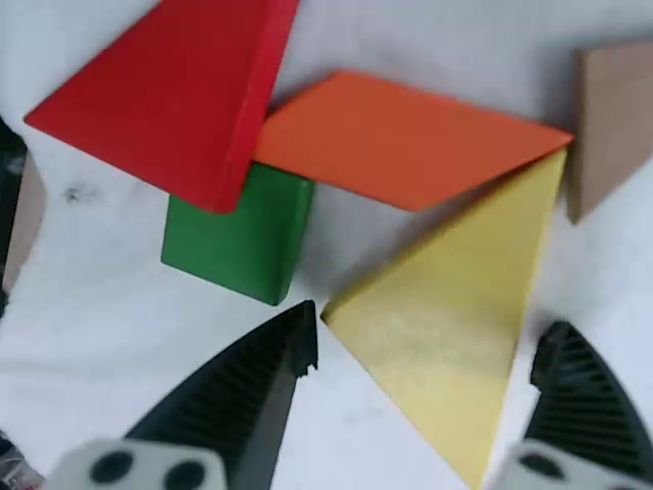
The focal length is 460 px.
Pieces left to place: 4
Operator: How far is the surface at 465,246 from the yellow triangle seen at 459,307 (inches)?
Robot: 0.6 inches
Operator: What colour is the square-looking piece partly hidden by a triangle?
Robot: Green.
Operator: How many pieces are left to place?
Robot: There are 4 pieces left to place.
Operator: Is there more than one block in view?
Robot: Yes, there are several.
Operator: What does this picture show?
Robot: A gripper's two dark ribbed fingers are positioned around a flat geometric piece, with several other coloured pieces lying nearby on a white surface.
